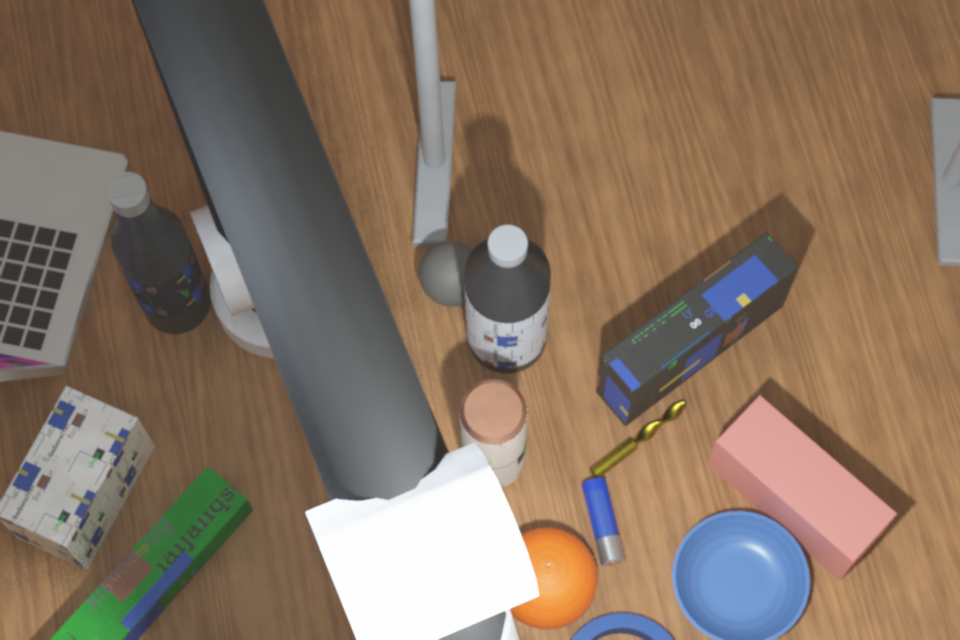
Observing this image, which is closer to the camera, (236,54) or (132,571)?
(236,54)

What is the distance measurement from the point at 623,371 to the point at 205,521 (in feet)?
1.182

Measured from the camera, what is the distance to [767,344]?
159.1 cm

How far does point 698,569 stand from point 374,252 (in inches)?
15.53

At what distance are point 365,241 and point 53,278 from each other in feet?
0.894

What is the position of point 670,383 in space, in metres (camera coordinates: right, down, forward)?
(0.159, 0.053, 1.547)

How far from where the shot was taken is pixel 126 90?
5.531 feet

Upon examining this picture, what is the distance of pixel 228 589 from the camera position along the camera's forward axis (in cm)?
152.0

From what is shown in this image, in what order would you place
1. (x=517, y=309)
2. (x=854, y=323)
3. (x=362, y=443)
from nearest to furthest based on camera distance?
1. (x=362, y=443)
2. (x=517, y=309)
3. (x=854, y=323)

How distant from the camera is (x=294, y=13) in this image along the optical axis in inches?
67.43

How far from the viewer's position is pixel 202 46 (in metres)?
1.031

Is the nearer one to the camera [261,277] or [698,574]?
[261,277]

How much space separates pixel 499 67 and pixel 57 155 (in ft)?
1.330

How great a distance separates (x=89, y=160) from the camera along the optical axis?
5.406 ft

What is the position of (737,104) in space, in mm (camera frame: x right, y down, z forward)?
(233, -195, 1674)

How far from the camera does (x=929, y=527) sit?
153.2 centimetres

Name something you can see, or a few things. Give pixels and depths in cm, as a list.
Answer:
- box (695, 329): 149.8 cm
- battery (603, 522): 151.5 cm

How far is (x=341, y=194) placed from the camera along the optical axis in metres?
1.039
